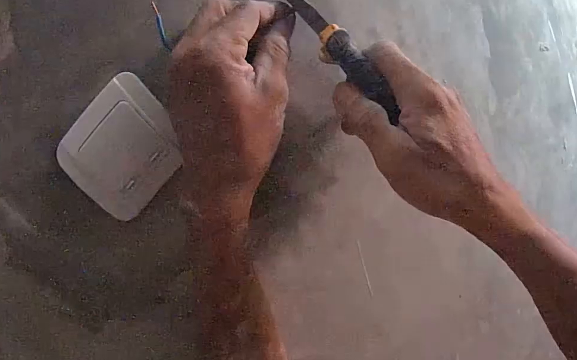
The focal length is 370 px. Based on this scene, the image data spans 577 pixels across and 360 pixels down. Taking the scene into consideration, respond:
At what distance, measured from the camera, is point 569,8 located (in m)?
0.355

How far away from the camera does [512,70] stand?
1.136 feet

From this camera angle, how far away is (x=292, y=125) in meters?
0.281

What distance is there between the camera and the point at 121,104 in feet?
0.719

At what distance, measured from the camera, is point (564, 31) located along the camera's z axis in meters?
0.360

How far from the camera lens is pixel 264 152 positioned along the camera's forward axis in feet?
0.695

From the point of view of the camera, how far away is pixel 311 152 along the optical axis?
0.961 ft

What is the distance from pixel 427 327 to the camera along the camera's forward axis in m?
0.405

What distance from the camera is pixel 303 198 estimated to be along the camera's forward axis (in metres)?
0.298
